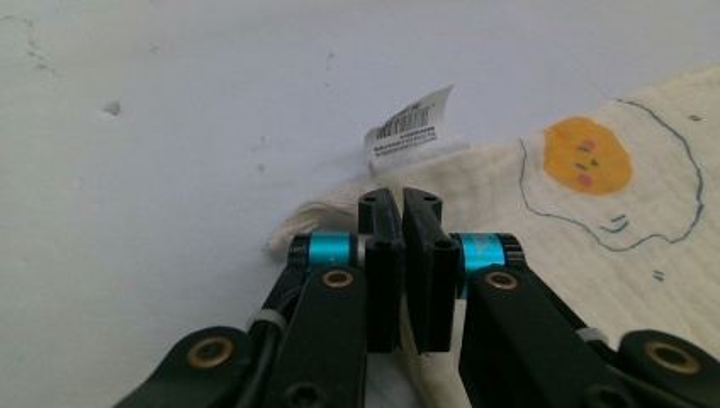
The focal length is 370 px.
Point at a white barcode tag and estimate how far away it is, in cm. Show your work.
Pixel: (411, 140)
Edge pixels: (404, 109), (420, 160)
Span in the image = sqrt((420 - 404)^2 + (160 - 109)^2) = 53 px
True span ≈ 1.6 cm
Distance from the camera = focal length * true span / span in the image = 370 * 1.6 / 53 = 11.2 cm
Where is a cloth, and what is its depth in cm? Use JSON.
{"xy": [598, 189], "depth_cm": 13.4}
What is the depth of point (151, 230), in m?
0.11
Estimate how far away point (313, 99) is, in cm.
14.2
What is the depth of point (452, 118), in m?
0.14
